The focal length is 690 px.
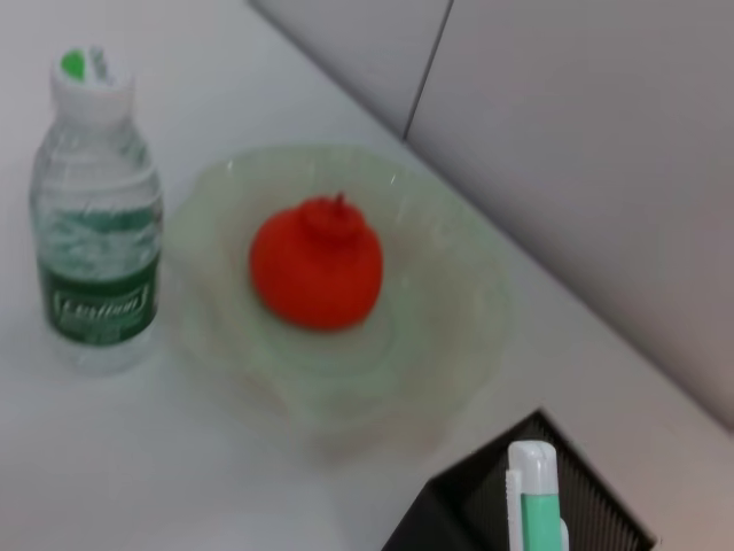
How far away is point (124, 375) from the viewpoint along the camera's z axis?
395 millimetres

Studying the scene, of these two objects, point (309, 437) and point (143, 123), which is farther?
point (143, 123)

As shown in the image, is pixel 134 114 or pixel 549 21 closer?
pixel 549 21

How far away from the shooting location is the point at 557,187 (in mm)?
538

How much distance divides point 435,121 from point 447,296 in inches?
7.27

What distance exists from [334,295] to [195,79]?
28.3 centimetres

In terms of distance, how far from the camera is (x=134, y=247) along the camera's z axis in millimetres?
341

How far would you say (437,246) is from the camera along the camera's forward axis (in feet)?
1.62

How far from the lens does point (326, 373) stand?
16.86 inches

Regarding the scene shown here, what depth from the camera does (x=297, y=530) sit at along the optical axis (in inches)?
14.18

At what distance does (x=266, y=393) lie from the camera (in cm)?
41.0

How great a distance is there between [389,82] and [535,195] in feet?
0.56

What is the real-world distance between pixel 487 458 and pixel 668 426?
0.761 ft

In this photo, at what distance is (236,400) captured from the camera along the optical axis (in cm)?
40.2

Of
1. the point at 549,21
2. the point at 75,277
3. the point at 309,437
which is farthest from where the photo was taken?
the point at 549,21

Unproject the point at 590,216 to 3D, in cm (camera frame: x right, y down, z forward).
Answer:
(16.3, -4.6, 52.8)

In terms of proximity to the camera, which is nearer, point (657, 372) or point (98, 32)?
point (657, 372)

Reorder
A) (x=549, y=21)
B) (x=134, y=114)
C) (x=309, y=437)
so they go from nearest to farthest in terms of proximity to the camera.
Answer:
(x=309, y=437) < (x=549, y=21) < (x=134, y=114)

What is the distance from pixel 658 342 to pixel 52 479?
41.8 centimetres

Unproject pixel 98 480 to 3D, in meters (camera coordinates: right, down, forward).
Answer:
(-0.139, 0.102, 0.352)

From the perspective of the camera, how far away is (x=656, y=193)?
0.48 metres

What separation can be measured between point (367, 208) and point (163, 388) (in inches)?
7.48

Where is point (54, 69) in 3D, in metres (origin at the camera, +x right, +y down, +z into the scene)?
(-0.129, -0.084, 0.284)
